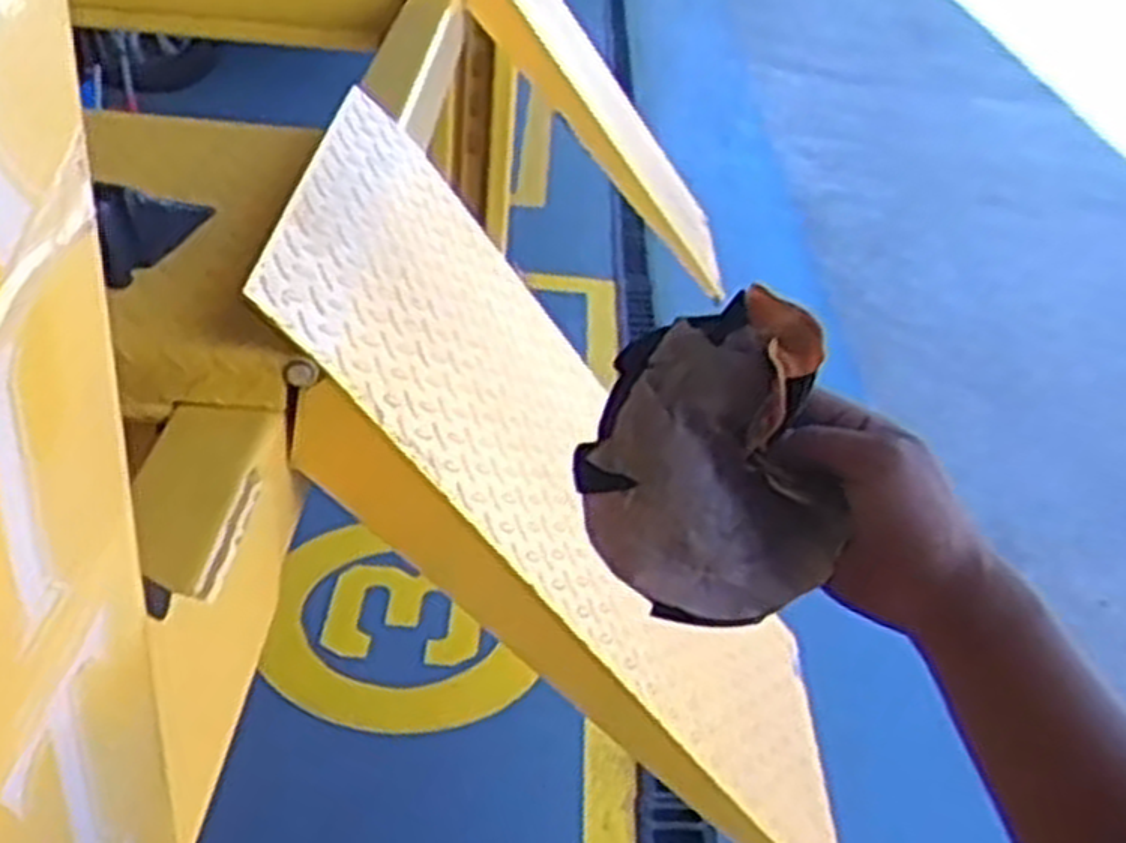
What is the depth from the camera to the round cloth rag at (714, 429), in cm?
59.9
